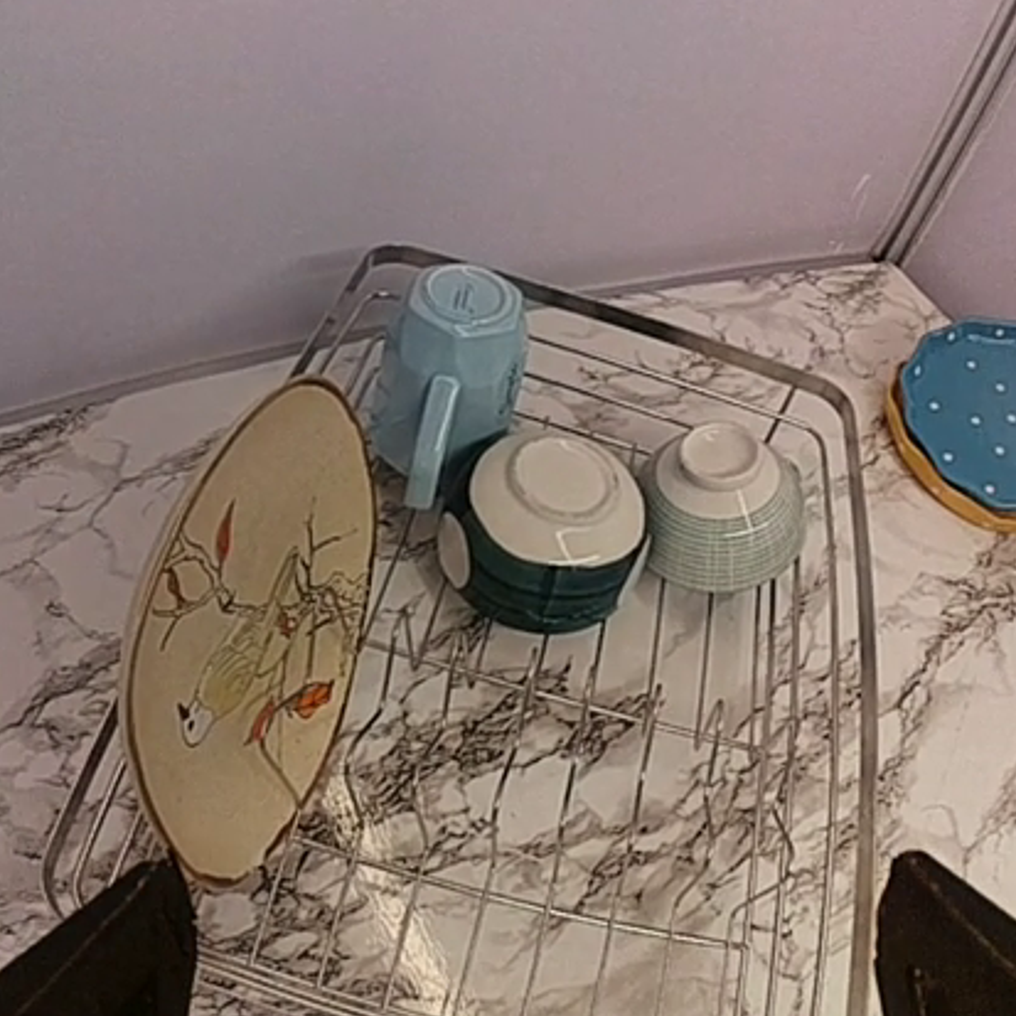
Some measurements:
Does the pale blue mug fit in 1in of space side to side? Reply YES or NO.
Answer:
NO
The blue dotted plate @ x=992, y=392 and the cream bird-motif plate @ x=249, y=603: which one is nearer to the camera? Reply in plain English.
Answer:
The cream bird-motif plate is closer to the camera.
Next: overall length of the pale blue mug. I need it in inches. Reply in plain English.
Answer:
around 5.1in
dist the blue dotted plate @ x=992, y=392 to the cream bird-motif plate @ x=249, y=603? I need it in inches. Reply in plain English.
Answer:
approx 24.5in
